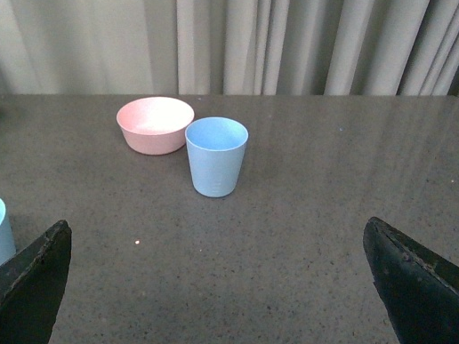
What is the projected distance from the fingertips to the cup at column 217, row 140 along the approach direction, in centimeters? 34.4
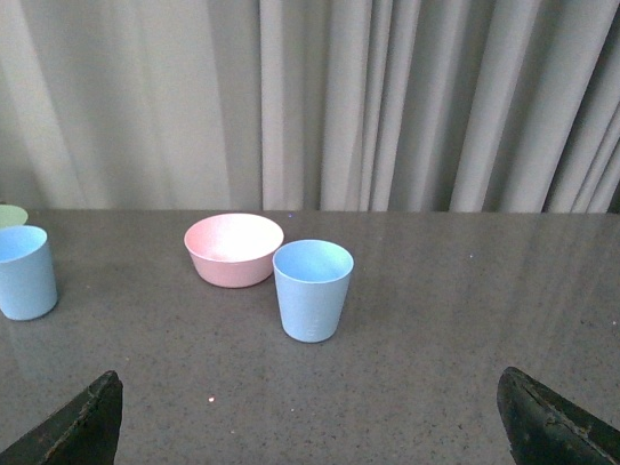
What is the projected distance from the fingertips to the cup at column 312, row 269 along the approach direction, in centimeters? 34.4
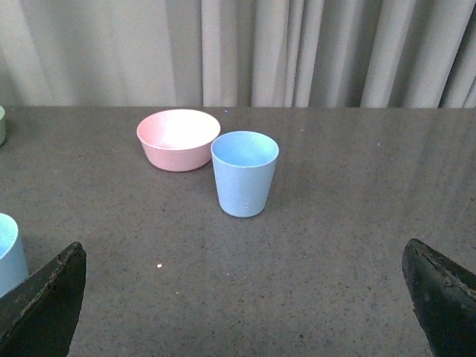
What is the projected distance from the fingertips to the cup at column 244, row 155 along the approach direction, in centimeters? 34.6
